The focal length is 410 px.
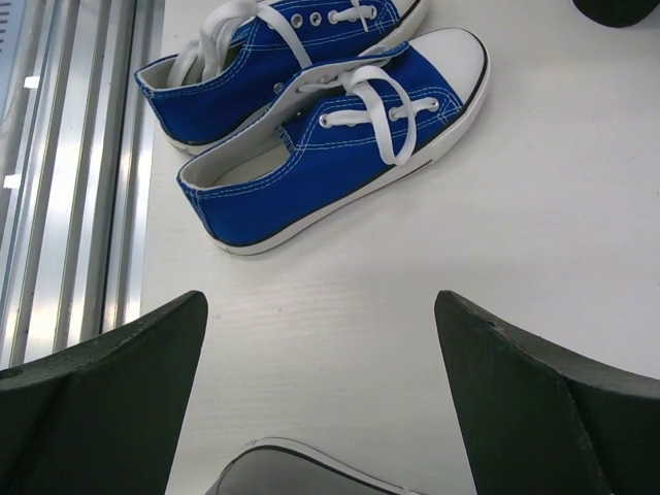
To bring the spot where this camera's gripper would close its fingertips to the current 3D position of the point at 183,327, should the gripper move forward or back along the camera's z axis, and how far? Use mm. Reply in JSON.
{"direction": "back", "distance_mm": 24}

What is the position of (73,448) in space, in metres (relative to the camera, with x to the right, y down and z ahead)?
(-0.046, 0.035, 0.072)

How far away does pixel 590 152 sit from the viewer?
318 millimetres

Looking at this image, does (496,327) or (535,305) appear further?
(535,305)

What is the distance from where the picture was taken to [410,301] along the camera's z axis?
0.945ft

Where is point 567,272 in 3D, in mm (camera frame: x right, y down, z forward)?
(173, 16, 291)

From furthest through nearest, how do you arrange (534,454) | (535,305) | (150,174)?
(150,174), (535,305), (534,454)

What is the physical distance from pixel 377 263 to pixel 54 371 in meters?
0.24

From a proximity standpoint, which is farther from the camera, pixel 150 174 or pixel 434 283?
pixel 150 174

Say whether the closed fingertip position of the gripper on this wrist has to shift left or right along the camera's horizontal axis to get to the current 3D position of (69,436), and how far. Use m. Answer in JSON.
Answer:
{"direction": "left", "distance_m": 0.042}

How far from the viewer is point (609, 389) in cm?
6.6

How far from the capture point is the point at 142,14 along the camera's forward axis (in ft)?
1.23

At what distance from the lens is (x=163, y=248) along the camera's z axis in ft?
1.00

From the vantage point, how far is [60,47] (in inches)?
14.34

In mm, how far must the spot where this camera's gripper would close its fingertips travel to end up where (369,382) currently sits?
145

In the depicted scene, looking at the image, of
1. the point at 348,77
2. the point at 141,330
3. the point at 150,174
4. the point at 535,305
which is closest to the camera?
the point at 141,330

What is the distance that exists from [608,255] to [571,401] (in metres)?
0.28

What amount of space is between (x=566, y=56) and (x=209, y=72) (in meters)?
0.30

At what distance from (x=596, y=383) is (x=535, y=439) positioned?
0.68 inches

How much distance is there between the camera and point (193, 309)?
0.14m

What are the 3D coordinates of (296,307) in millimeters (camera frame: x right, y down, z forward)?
(-24, 41, 289)

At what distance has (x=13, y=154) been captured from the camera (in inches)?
13.15

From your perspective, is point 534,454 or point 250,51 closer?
point 534,454

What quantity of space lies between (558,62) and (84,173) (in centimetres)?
41.0

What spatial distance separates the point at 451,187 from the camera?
1.025 feet

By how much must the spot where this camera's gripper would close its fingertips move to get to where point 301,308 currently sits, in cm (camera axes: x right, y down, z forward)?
(-1.6, 2.1, 14.0)

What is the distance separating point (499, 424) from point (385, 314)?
19.0cm
